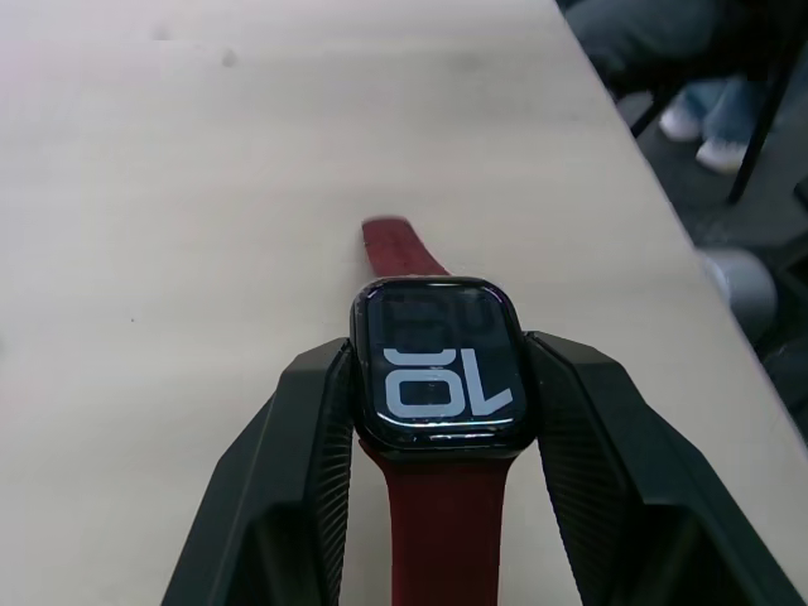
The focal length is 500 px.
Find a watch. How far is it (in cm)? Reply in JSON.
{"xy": [445, 417], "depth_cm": 8.5}
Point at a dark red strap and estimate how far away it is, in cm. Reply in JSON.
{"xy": [445, 504], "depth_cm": 8.8}
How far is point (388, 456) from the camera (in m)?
0.08
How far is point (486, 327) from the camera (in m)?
0.10
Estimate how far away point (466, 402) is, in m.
0.09
